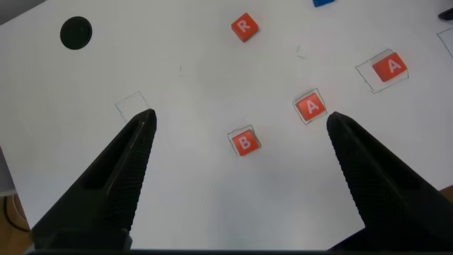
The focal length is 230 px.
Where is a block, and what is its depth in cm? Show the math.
Pixel: (244, 27)
Endpoints: (238, 19), (252, 35)
Size in the image = √((252 - 238)² + (35 - 19)²) = 21 px
Physical size ≈ 3.2 cm
Depth = focal length × physical size / size in the image = 230 × 3.2 / 21 = 35.0 cm
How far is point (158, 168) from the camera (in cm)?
35.7
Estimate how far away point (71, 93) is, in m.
0.381
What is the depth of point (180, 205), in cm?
34.8
